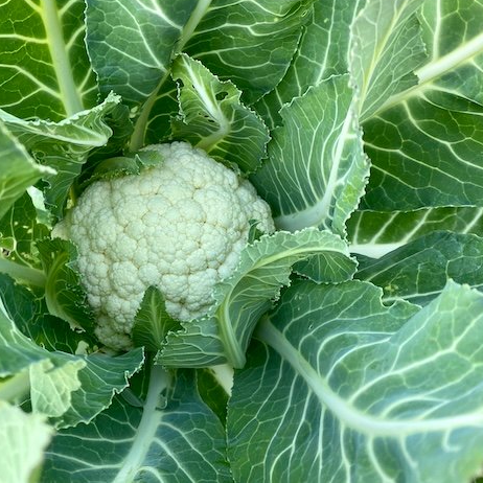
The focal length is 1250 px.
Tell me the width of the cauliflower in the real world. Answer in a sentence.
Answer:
From the image, the width of the cauliflower is estimated at 143 millimeters.
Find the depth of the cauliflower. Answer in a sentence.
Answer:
The cauliflower has a depth from the camera of 928 millimeters.
